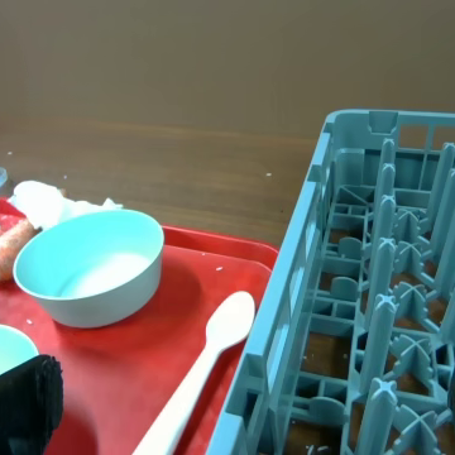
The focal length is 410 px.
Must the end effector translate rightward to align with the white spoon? No.
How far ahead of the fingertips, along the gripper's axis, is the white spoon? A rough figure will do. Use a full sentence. The approach depth from the fingertips to the white spoon is about 18 centimetres.
